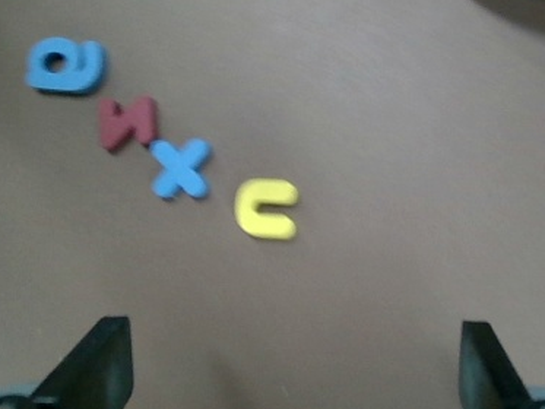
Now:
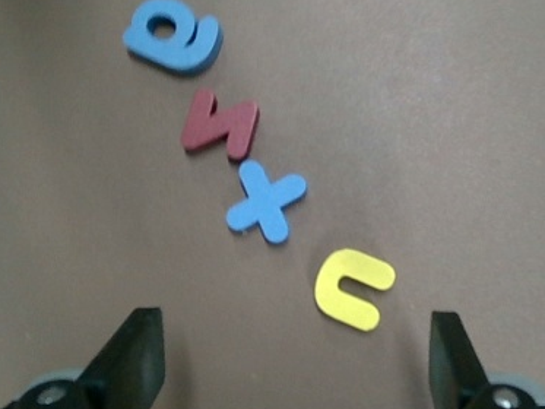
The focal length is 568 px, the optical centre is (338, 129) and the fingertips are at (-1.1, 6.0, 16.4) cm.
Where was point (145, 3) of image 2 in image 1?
[34, 48]
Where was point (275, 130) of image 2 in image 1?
[171, 110]
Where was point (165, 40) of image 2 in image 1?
[62, 71]
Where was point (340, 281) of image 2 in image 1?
[257, 208]
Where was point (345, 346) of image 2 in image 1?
[277, 257]
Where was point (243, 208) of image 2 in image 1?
[164, 178]
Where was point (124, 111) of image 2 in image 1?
[49, 137]
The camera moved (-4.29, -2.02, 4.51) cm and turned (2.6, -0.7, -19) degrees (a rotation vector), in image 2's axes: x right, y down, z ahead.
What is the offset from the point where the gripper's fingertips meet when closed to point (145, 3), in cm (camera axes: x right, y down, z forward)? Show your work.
Same point in image 1: (34, 48)
Lens distortion: small
Corrected for the turn = (34, 48) rotated by (-2.6, 0.7, 19) degrees = (83, -18)
Shift in x = 83 - 145 = -62 px
Pixels from centre = 83 - 338 = -255 px
Depth = (focal length * move right - pixels from centre * move ahead) / shift = (568 * (-4.29) - (-255) * 4.51) / (-62) = (-2436.72 - (-1150.05)) / (-62) = -1286.67 / (-62) = 20.8 cm
Right of the camera = (x - centre x) * depth / focal length = (145 - 338) * 20.8 / 568 = -7.1 cm
Down from the camera = (y - centre y) * depth / focal length = (3 - 129) * 20.8 / 568 = -4.6 cm
Offset = (right, down, depth) - fingertips = (-7.1, -4.6, 20.8) - (-1.1, 6.0, 16.4) = (-6.0, -10.6, 4.4) cm
Is that point where the fingertips would close? no
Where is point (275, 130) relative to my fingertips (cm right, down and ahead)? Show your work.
Same point in image 1: (171, 110)
Lens distortion: small
Corrected for the turn = (171, 110) rotated by (-2.6, 0.7, 19) degrees = (190, 83)
Shift in x = 190 - 275 = -85 px
Pixels from centre = 190 - 338 = -148 px
Depth = (focal length * move right - pixels from centre * move ahead) / shift = (568 * (-4.29) - (-148) * 4.51) / (-85) = (-2436.72 - (-667.48)) / (-85) = -1769.24 / (-85) = 20.8 cm
Right of the camera = (x - centre x) * depth / focal length = (275 - 338) * 20.8 / 568 = -2.3 cm
Down from the camera = (y - centre y) * depth / focal length = (130 - 129) * 20.8 / 568 = 0.0 cm
Offset = (right, down, depth) - fingertips = (-2.3, 0.0, 20.8) - (-1.1, 6.0, 16.4) = (-1.2, -6.0, 4.4) cm
Is that point where the fingertips would close? no
